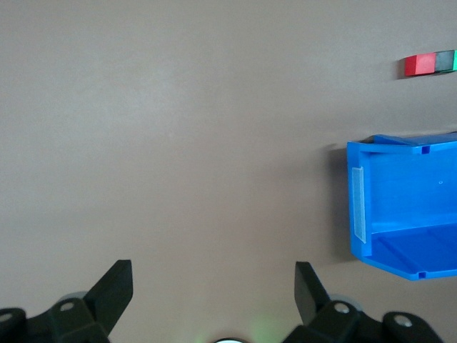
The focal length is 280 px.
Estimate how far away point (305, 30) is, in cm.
53.1
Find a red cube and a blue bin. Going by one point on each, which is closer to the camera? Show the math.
Red cube: pixel (418, 64), depth ≈ 51.4 cm
Blue bin: pixel (402, 178), depth ≈ 59.4 cm
Compare the depths: 51.4 < 59.4
Answer: red cube
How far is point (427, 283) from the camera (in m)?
0.645
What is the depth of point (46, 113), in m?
0.579
